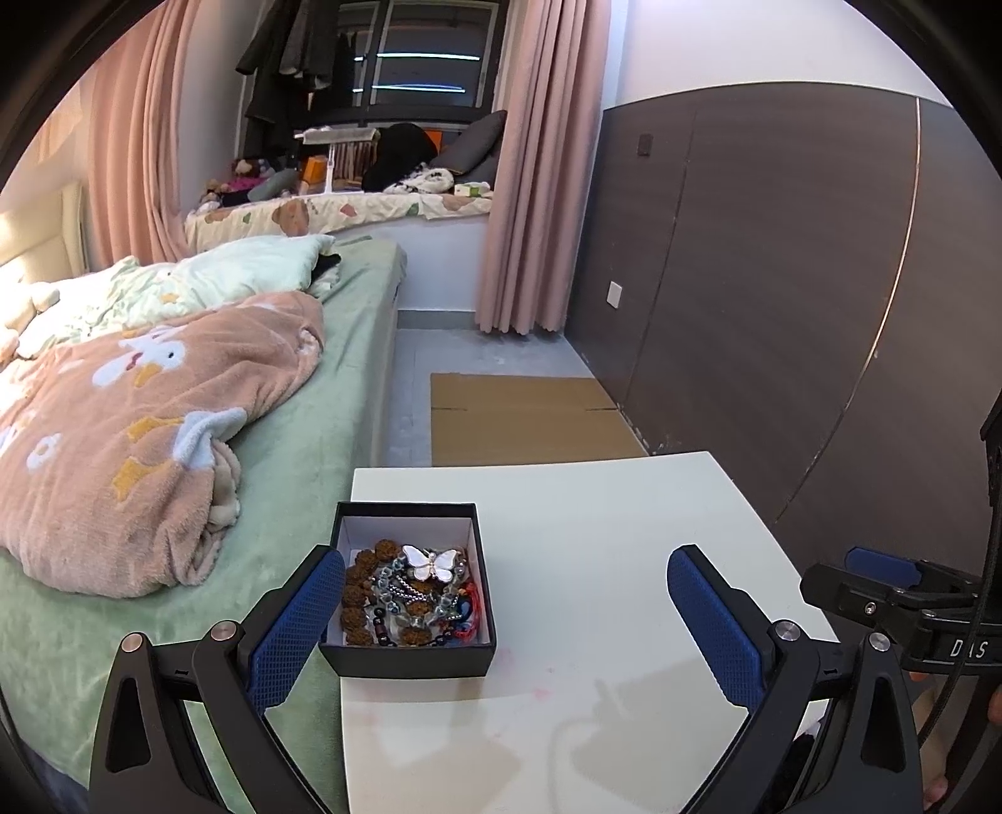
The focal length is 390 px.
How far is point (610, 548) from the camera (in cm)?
33.6
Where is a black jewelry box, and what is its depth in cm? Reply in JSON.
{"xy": [439, 526], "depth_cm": 28.8}
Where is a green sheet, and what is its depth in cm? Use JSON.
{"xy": [300, 456], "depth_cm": 37.7}
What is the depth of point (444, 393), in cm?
133.9
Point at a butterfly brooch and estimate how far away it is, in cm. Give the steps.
Pixel: (429, 563)
Opposite edges: (407, 562), (454, 567)
Span in the image = sqrt((454 - 407)**2 + (567 - 562)**2) = 47 px
Physical span ~ 3.3 cm
Distance from the camera = focal length * physical span / span in the image = 390 * 3.3 / 47 = 27.4 cm
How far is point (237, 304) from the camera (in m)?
0.592
